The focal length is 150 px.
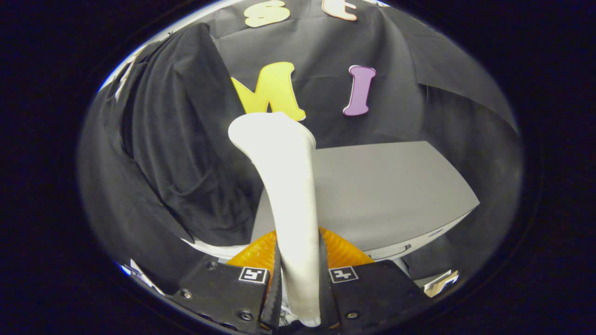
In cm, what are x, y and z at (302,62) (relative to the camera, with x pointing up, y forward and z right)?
(48.1, 42.6, 0.4)

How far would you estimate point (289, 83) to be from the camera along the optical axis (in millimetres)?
480

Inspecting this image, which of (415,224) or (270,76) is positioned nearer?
(415,224)

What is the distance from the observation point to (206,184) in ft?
0.646

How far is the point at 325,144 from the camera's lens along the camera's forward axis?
2.381 feet

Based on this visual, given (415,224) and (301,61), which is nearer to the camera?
(415,224)

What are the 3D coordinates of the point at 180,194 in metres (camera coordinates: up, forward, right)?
(-0.041, 0.196, -0.204)

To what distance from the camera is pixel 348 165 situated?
0.363 m

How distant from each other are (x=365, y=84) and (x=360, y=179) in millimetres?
536

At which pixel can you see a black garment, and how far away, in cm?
(181,153), 16.7 cm

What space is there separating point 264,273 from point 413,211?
28.2 cm

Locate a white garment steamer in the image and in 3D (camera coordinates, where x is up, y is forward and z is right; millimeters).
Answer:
(284, 186), at (-12, 123, -14)

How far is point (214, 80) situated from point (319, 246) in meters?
0.262

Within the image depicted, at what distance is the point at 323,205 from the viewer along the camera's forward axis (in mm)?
271

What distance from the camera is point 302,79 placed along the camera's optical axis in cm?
48.3

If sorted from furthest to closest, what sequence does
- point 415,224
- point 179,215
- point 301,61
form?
point 301,61
point 179,215
point 415,224

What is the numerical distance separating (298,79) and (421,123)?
2.195 feet

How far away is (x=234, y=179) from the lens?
0.790ft

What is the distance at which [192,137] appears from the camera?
0.159 meters
